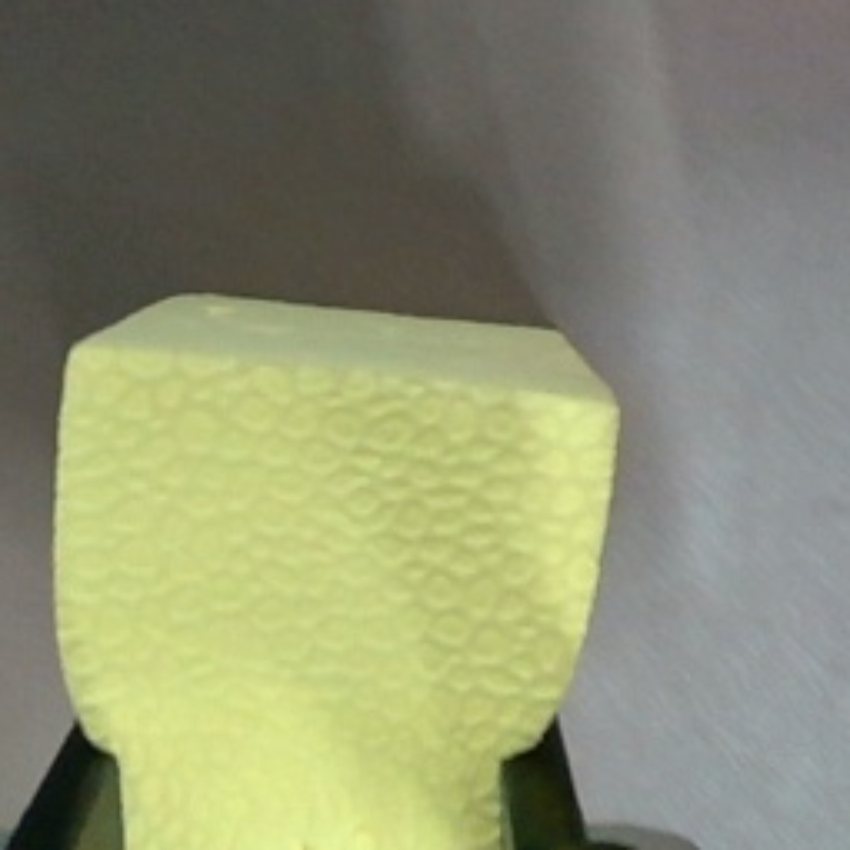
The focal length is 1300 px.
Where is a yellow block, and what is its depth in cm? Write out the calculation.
Position in the image: (335, 511)
Opposite edges: (59, 571), (581, 637)
Apparent size = √((581 − 59)² + (637 − 571)²) = 526 px
True size ≈ 5.4 cm
Depth = focal length × true size / apparent size = 1300 × 5.4 / 526 = 13.3 cm
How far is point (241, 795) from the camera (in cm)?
13.6
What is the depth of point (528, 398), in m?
0.13
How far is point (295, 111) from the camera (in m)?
0.19
